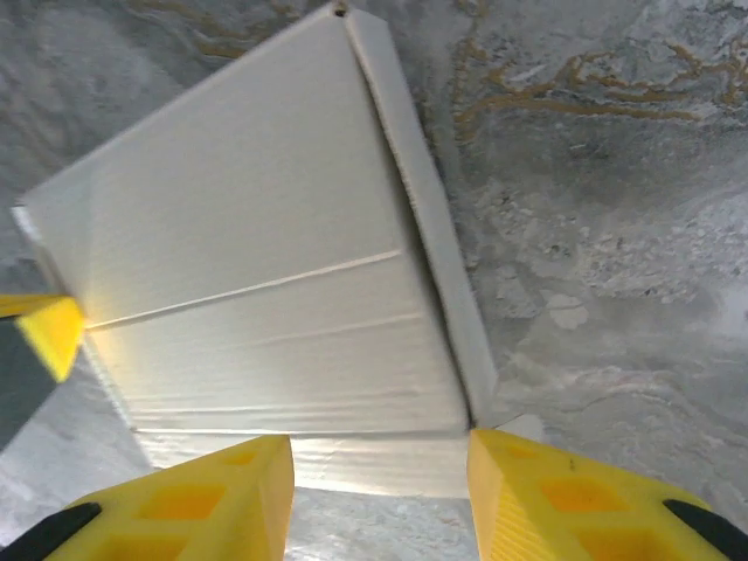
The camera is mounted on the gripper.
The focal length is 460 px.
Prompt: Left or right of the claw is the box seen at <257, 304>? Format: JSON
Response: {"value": "left"}

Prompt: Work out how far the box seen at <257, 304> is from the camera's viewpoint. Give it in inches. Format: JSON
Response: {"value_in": 6.6}

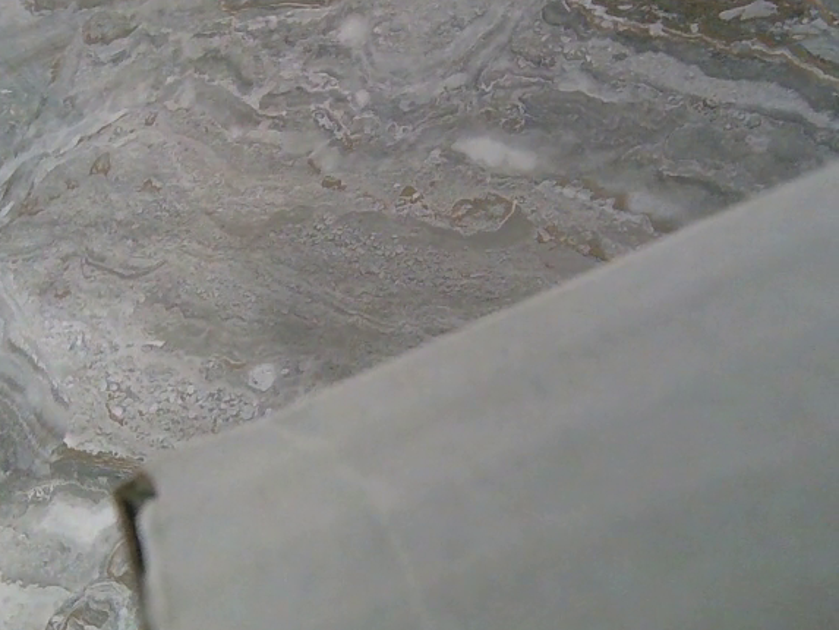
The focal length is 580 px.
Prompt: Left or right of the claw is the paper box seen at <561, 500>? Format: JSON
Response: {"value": "right"}

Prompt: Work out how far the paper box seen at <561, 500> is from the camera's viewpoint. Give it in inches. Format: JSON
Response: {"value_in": 5.7}

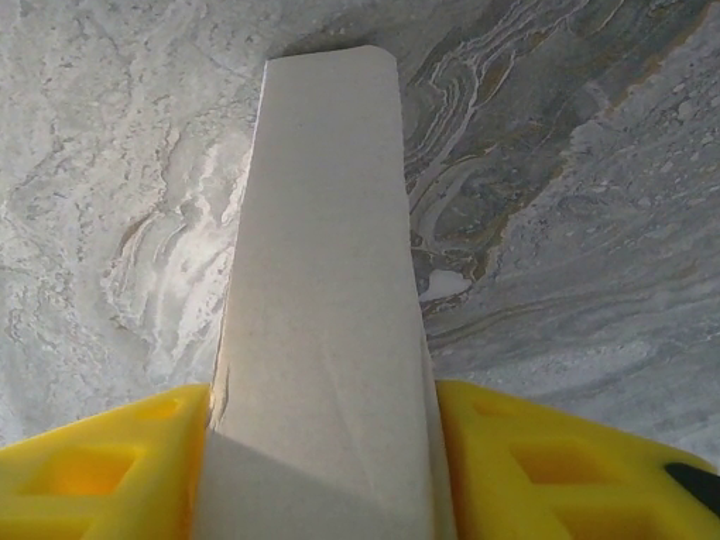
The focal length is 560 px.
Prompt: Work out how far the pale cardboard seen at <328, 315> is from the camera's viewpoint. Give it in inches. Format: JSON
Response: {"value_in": 3.3}

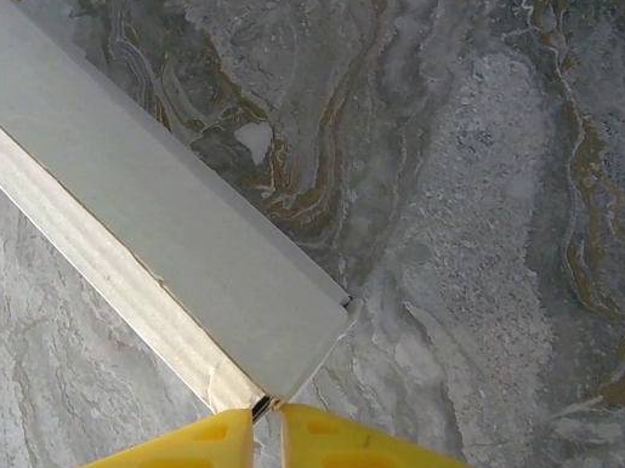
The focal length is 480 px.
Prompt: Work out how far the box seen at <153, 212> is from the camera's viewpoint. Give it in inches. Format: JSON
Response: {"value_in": 4.5}

